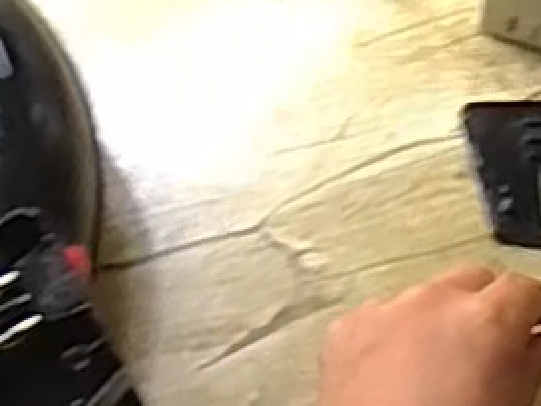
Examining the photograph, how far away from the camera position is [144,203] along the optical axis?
57.7 centimetres

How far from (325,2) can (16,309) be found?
0.266 meters

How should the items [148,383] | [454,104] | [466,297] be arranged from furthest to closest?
[454,104]
[148,383]
[466,297]

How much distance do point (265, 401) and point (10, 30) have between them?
20.8 centimetres

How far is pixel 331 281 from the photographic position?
55.5 cm

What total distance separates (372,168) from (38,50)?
0.173 meters

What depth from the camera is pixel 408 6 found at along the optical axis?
624mm

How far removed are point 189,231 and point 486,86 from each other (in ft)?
0.565

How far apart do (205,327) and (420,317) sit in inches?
5.74

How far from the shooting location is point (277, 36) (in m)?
0.619

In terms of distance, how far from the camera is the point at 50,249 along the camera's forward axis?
451 mm

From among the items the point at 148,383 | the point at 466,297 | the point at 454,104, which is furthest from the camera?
the point at 454,104

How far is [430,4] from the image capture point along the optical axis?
62.4cm

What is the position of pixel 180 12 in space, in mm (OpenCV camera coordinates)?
(-49, -103, 627)

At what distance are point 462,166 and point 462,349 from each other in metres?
0.171

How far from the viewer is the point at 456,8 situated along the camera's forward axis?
622 mm

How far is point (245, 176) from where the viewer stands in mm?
583

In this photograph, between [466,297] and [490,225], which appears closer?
[466,297]

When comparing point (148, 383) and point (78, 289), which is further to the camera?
point (148, 383)

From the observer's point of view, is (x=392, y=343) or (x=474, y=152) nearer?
(x=392, y=343)

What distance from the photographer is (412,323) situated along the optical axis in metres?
0.435

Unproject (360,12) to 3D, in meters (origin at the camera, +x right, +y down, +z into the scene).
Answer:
(0.049, -0.103, 0.624)

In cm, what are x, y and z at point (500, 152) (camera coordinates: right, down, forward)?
(11.6, -2.6, 57.7)
